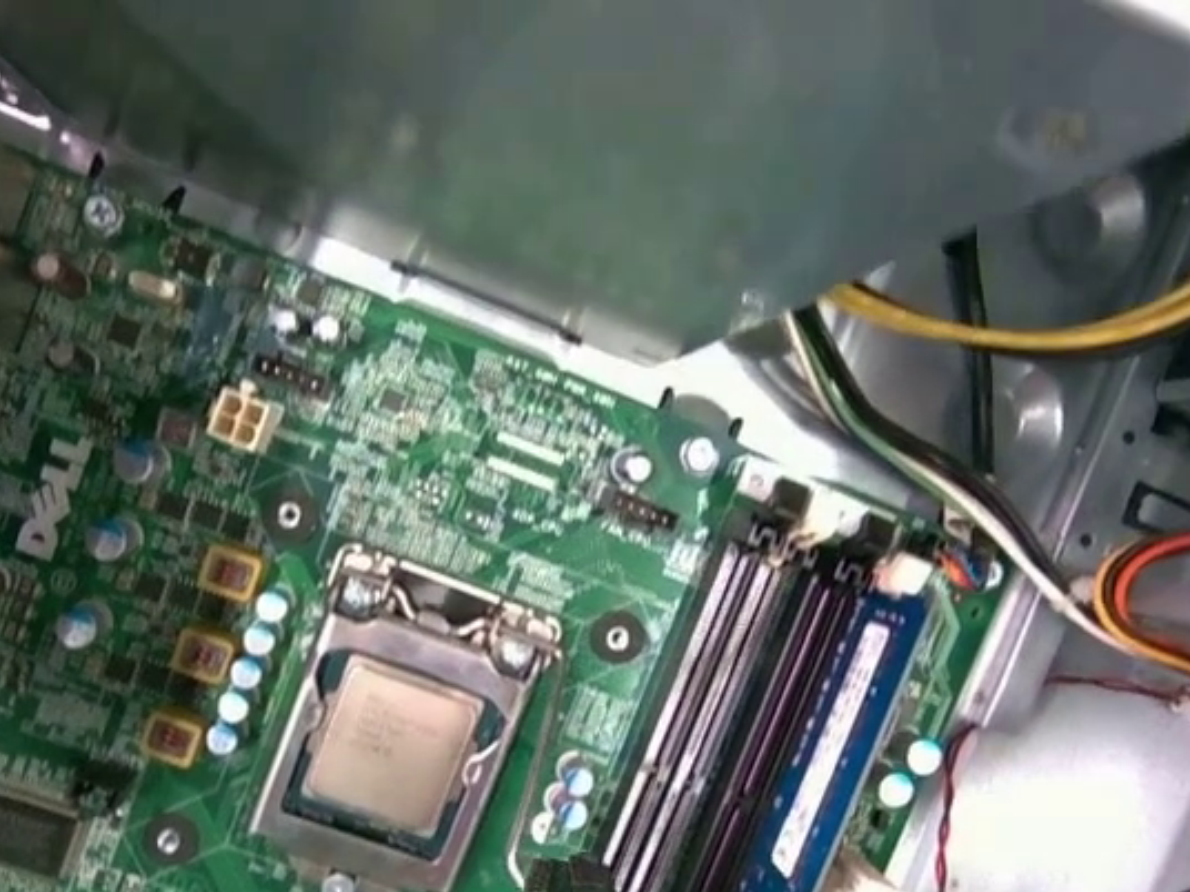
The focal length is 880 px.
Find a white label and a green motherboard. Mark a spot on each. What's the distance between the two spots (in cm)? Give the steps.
White label: at (866, 655), depth ≈ 17.8 cm
Green motherboard: at (147, 498), depth ≈ 18.3 cm
Offset in the image plane ≈ 15.2 cm
Depth offset = 18.3 − 17.8 = 0.5 cm
Distance = √(offset in the image plane² + depth offset²) = √(15.2² + 0.5²) = 15.2 cm
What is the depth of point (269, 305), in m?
0.182
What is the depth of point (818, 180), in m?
0.082
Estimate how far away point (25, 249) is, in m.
0.173
